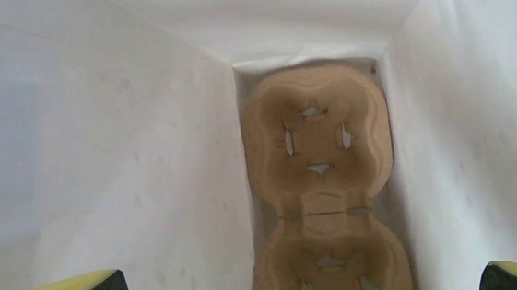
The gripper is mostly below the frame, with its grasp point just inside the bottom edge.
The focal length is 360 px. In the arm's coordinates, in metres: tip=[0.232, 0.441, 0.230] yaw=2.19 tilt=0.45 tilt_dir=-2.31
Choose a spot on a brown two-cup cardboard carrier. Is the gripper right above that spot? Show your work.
Brown two-cup cardboard carrier: pixel (323, 215)
Spot straight below the gripper: (326, 193)
Offset right in the picture ≈ -0.002 m
Offset up in the picture ≈ -0.015 m
Picture right, in the arm's axes = (cos(yaw), sin(yaw)) = (cos(2.19), sin(2.19)) = (-0.580, 0.814)
Picture up, in the arm's axes = (-sin(yaw), cos(yaw)) = (-0.814, -0.580)
Move = offset right × picture right + offset up × picture up = -0.002 × (-0.580, 0.814) + (-0.015) × (-0.814, -0.580) = (0.013, 0.007) m
Target = tip + move = (0.232, 0.441) + (0.013, 0.007) = (0.245, 0.448) m
Length of the move = √(0.013² + 0.007²) = 0.015 m
Lined up (within 0.02 m)? 0.015 < 0.02, so yes
